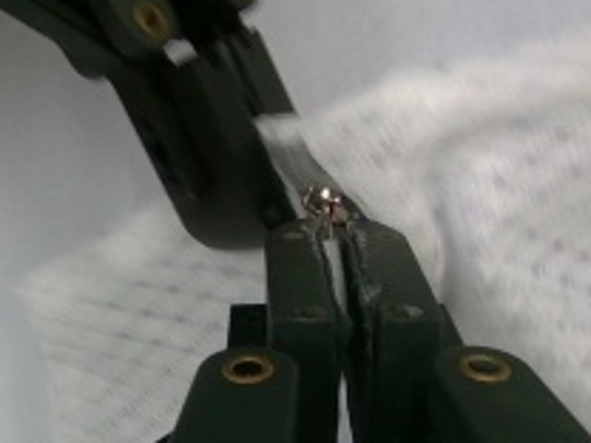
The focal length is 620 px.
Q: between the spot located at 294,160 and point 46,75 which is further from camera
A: point 46,75
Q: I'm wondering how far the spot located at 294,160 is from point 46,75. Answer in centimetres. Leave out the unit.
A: 12.8
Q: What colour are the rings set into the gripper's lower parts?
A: Gold or brass
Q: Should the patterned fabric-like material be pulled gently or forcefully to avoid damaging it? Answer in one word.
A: Gently
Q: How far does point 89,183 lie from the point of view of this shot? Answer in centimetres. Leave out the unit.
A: 17.2
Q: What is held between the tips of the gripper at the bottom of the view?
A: A small shiny metallic piece
